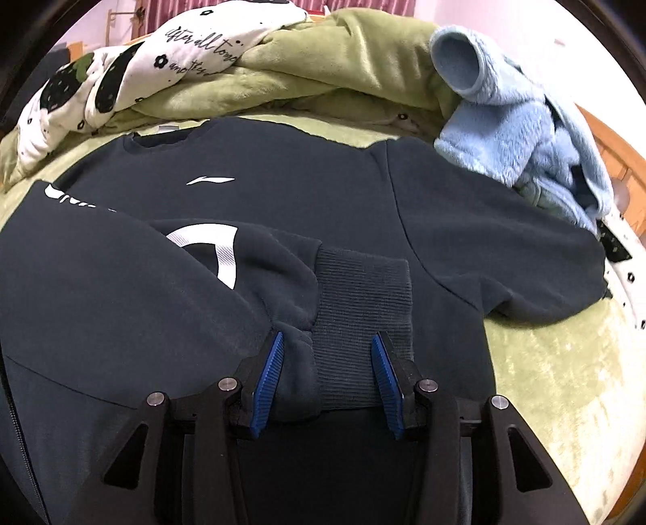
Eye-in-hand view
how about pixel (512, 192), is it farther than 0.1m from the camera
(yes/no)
yes

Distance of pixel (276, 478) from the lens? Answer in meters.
~0.080m

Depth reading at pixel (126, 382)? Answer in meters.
~0.083m

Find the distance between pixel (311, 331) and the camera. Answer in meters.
~0.119m

